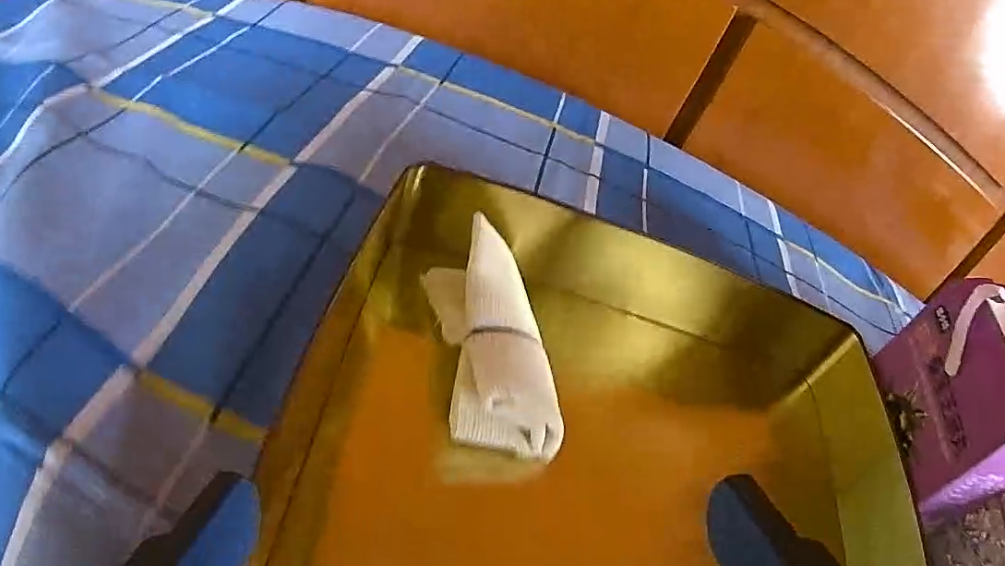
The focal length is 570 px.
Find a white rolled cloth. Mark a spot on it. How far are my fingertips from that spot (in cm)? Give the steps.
Where the fingertips would meet: at (480, 459), depth ≈ 13.1 cm
White rolled cloth: at (500, 352), depth ≈ 22.1 cm
Ahead = object depth − fingertip depth = 22.1 − 13.1 = 9.0 cm
Right of the fingertips ≈ 0.8 cm
Down from the fingertips ≈ -1.9 cm
Straight-line distance = √(ahead² + right² + down²) = √(9.0² + 0.8² + (-1.9)²) = 9.2 cm
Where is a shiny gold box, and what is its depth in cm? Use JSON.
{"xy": [837, 408], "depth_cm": 28.4}
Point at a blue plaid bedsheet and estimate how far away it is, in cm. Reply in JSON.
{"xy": [25, 222], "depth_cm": 21.2}
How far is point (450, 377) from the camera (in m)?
0.245
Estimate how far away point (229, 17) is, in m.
0.408
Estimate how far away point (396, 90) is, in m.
0.391
